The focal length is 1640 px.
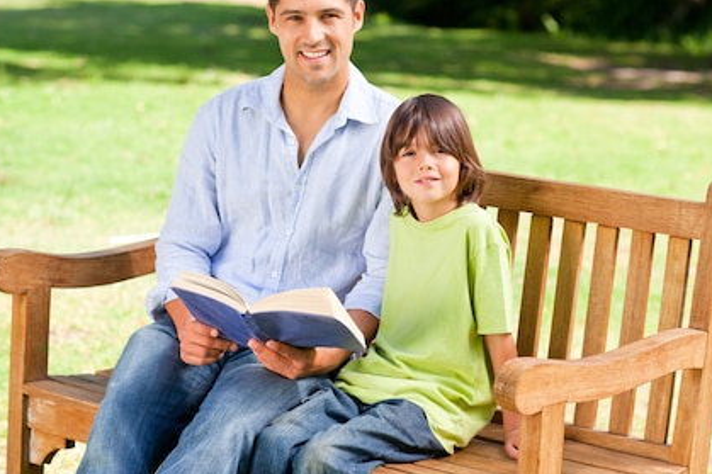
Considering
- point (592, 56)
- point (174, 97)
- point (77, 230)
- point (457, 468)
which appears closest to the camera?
point (457, 468)

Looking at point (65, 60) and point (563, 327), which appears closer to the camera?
point (563, 327)

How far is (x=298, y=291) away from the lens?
3.63 metres

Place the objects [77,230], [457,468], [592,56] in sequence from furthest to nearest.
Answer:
1. [592,56]
2. [77,230]
3. [457,468]

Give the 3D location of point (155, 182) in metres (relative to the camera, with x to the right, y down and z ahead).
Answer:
(-1.22, -0.33, 9.95)

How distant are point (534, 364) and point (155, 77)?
426 inches

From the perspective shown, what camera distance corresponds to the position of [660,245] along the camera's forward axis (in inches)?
358

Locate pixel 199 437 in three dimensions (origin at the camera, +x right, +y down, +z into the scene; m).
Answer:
(-0.36, 0.46, 3.76)

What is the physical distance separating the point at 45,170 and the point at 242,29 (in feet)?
27.3

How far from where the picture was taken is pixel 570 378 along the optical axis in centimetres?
347

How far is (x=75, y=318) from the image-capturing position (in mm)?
7168

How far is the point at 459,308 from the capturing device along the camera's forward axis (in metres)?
3.93

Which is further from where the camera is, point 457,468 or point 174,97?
point 174,97

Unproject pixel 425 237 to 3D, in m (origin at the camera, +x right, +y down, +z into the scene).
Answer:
(0.17, 0.00, 3.99)

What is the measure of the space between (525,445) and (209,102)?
1416mm

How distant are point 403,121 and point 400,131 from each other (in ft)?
0.08

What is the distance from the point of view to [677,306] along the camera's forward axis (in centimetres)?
411

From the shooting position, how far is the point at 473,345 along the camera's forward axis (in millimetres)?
3963

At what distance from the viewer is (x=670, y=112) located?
13712 mm

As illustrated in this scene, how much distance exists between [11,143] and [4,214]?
1.98 metres

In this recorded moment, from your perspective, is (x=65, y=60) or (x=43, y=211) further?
(x=65, y=60)

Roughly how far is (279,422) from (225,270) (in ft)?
2.22

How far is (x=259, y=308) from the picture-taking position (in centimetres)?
358
